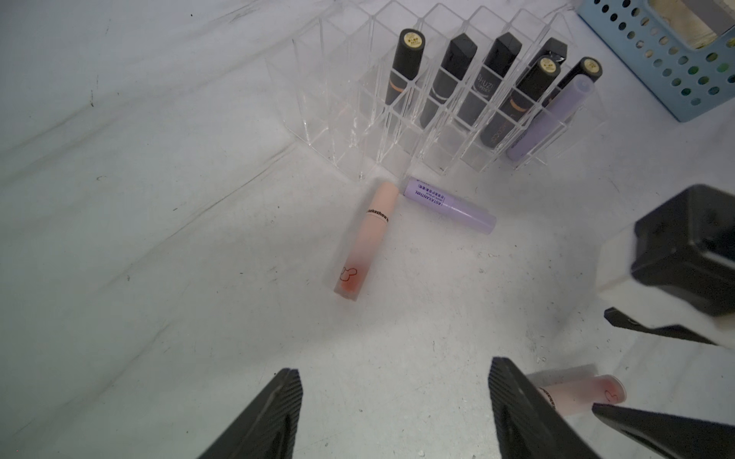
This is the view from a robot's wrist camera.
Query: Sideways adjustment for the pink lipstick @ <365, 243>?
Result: Probably 0.011 m to the left.
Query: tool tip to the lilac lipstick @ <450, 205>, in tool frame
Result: 0.058 m to the right, 0.010 m up and 0.136 m forward from the fingertips.
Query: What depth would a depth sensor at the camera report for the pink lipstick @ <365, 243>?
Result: I'd say 0.196 m.
